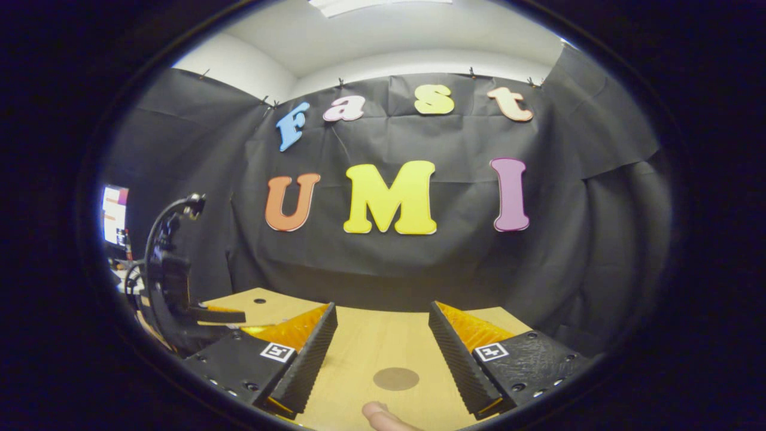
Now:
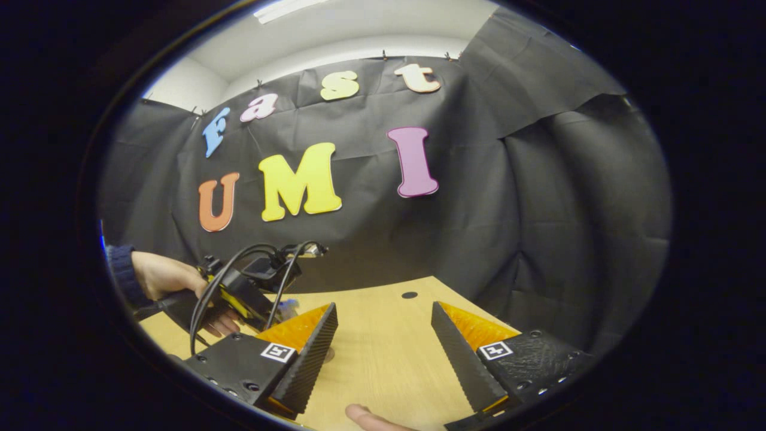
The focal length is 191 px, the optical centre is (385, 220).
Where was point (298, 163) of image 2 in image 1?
[394, 178]
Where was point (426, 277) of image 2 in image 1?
[495, 307]
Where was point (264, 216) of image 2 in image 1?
[347, 227]
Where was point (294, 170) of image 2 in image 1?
[388, 184]
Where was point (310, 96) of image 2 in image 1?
[402, 106]
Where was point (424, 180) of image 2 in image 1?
[519, 216]
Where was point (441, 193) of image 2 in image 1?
[528, 230]
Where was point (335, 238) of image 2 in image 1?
[423, 262]
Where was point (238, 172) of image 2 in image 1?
[319, 173]
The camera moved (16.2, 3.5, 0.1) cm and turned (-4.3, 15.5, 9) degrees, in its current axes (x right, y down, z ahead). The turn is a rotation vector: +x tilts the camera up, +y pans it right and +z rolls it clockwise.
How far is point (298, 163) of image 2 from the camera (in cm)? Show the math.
In image 1: (394, 178)
Lens distortion: too large to triangulate
Depth by eye ~ 71.7 cm
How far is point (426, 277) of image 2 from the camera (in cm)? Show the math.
In image 1: (495, 307)
Lens distortion: too large to triangulate
Depth by eye ~ 75.2 cm
